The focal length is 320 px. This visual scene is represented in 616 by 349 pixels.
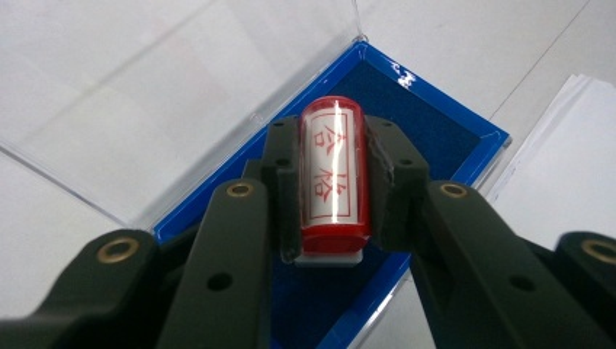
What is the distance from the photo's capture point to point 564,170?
14.4 cm

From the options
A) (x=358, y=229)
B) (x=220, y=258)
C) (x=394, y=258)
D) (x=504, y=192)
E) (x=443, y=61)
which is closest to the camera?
(x=220, y=258)

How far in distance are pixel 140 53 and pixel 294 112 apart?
10.5 centimetres

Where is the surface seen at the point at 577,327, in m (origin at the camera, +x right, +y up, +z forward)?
(0.039, -0.022, 0.046)

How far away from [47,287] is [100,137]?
0.072 m

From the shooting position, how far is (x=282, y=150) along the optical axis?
9.1 centimetres

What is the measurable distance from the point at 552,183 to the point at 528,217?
2.1 centimetres

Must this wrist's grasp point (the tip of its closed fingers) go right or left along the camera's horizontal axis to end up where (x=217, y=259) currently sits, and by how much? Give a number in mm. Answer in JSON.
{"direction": "left", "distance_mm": 21}

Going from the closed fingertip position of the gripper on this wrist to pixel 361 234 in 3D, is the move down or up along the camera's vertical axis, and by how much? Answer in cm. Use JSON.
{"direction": "down", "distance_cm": 2.3}

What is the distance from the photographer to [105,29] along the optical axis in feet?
0.615

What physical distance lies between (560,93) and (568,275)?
0.140 meters

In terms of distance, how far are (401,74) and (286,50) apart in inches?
2.63

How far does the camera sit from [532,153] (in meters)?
0.148

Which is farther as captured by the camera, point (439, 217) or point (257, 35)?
point (257, 35)

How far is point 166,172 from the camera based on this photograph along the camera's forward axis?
0.151 metres

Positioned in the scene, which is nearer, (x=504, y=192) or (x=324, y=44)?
(x=504, y=192)

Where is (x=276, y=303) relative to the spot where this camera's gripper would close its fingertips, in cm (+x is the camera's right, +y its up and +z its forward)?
(-1.6, -5.1, 0.7)

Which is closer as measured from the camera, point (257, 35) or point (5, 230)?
point (5, 230)

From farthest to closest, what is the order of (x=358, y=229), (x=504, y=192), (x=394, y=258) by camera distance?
1. (x=504, y=192)
2. (x=394, y=258)
3. (x=358, y=229)

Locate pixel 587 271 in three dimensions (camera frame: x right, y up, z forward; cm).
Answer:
(5.1, -1.8, 5.7)

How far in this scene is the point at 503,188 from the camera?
14.2 cm

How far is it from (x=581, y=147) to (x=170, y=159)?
19.7 cm

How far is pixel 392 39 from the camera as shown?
0.583 feet

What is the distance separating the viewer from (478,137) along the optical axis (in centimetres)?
13.7

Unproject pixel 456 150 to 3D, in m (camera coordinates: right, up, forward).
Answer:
(0.064, 0.010, 0.135)

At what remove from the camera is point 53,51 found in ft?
0.598

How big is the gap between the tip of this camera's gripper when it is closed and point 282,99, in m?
0.069
